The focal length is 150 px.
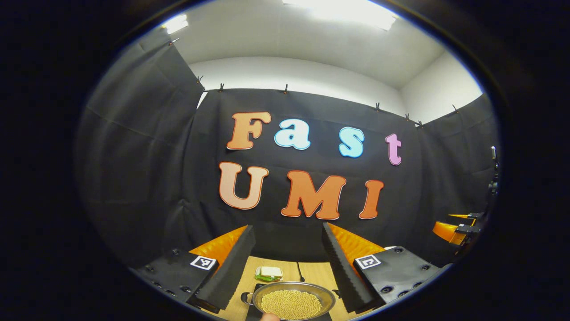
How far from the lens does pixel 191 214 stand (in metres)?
0.725

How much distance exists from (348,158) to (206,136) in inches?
35.87

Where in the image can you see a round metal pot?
[291,304]

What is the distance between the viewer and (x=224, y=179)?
79.6 cm

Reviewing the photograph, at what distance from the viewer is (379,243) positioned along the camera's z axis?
2.007 feet

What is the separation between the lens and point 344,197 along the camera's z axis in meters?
0.717

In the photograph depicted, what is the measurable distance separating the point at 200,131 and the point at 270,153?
1.792 ft

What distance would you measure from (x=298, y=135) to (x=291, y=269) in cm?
91.7

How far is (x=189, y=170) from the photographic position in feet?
2.584

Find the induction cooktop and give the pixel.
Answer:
(259, 285)

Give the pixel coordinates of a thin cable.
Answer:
(301,277)

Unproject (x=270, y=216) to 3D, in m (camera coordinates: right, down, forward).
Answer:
(-0.076, 0.354, 0.766)

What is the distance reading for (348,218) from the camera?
0.691m

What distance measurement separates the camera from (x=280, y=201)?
775mm

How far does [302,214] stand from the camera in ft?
2.497

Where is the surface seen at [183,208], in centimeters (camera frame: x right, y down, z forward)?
(-65.4, 34.6, 71.0)

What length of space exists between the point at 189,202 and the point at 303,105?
103.9cm
